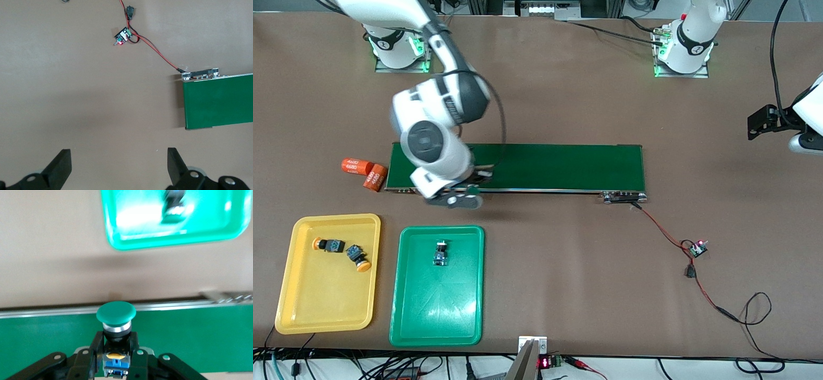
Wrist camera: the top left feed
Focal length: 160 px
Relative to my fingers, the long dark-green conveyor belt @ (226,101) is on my right.
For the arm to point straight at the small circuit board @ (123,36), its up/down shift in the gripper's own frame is 200 mm up.
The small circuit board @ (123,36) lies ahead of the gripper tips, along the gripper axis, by 368 mm.
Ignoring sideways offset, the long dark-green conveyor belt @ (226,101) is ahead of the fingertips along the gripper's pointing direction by 326 mm.
